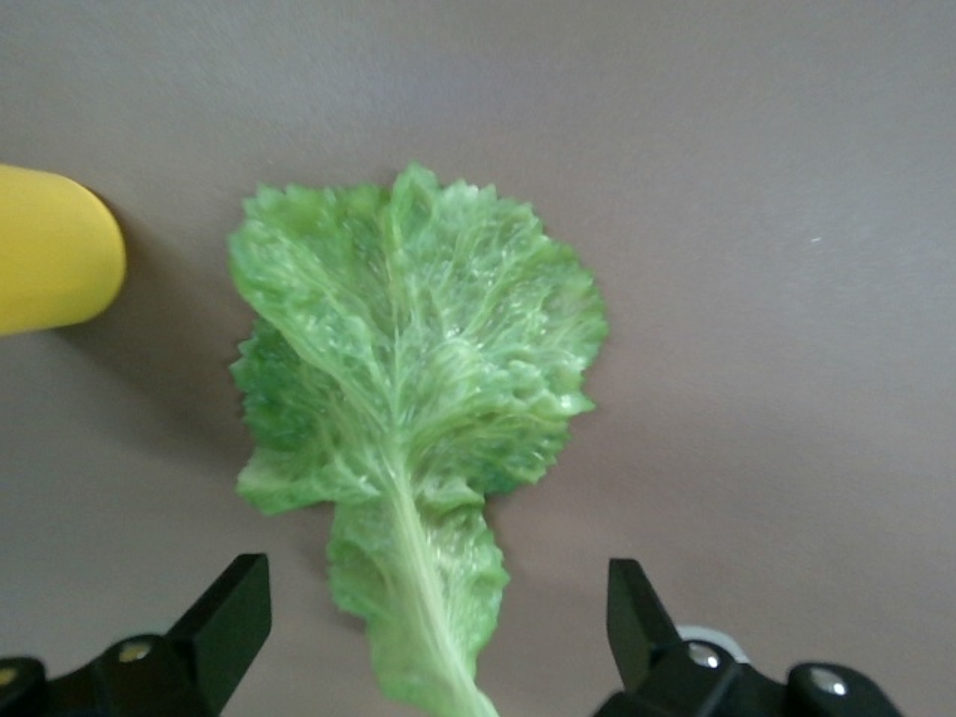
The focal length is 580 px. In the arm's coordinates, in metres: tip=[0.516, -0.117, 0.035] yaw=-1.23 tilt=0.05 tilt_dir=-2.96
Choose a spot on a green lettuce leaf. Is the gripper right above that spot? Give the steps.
Green lettuce leaf: at (423, 344)
Going straight down, the gripper lands at: (447, 538)
Error right in the image ≈ -0.005 m
Error up in the image ≈ 0.062 m
Image right, in the arm's axes = (cos(yaw), sin(yaw)) = (cos(-1.23), sin(-1.23)) = (0.334, -0.942)
Image up, in the arm's axes = (-sin(yaw), cos(yaw)) = (0.942, 0.334)
Move = error right · image right + error up · image up = -0.005 · (0.334, -0.942) + 0.062 · (0.942, 0.334) = (0.057, 0.025) m
Target = tip + move = (0.516, -0.117) + (0.057, 0.025) = (0.573, -0.092) m
Length of the move = √(0.057² + 0.025²) = 0.062 m
Lined up (within 0.02 m)? 0.062 ≥ 0.02, so no
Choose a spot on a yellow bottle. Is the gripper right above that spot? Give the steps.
Yellow bottle: at (61, 239)
Going straight down, the gripper lands at: (447, 538)
Error right in the image ≈ -0.102 m
Error up in the image ≈ 0.093 m
Image right, in the arm's axes = (cos(yaw), sin(yaw)) = (cos(-1.23), sin(-1.23)) = (0.334, -0.942)
Image up, in the arm's axes = (-sin(yaw), cos(yaw)) = (0.942, 0.334)
Move = error right · image right + error up · image up = -0.102 · (0.334, -0.942) + 0.093 · (0.942, 0.334) = (0.054, 0.127) m
Target = tip + move = (0.516, -0.117) + (0.054, 0.127) = (0.570, 0.010) m
Length of the move = √(0.054² + 0.127²) = 0.138 m
Lined up (within 0.02 m)? 0.138 ≥ 0.02, so no
